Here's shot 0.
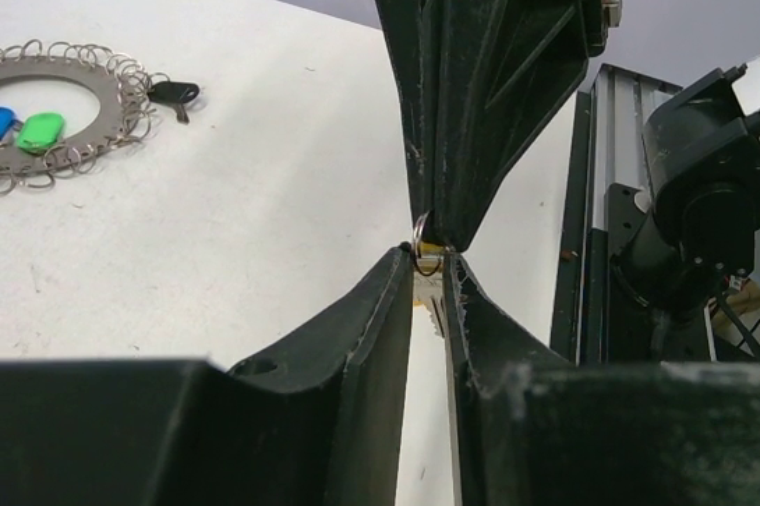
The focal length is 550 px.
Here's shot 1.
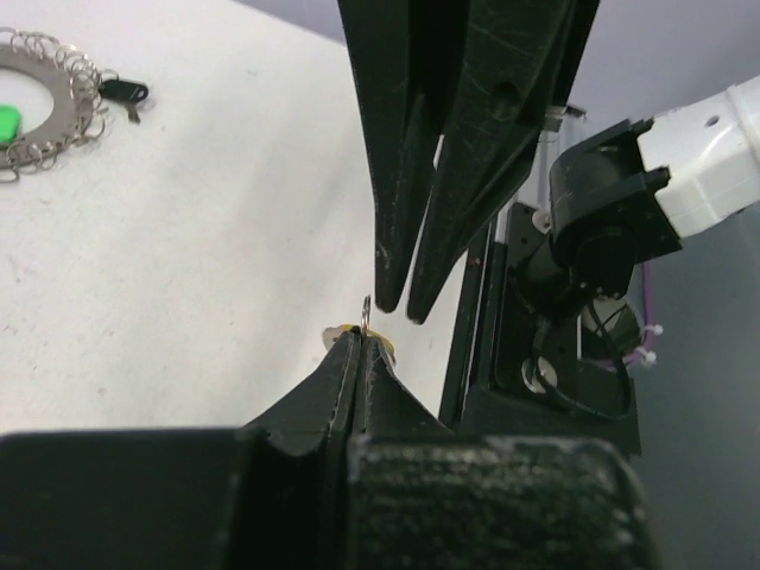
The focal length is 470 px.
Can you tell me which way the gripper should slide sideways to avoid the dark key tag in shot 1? Right
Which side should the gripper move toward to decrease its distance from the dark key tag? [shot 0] Left
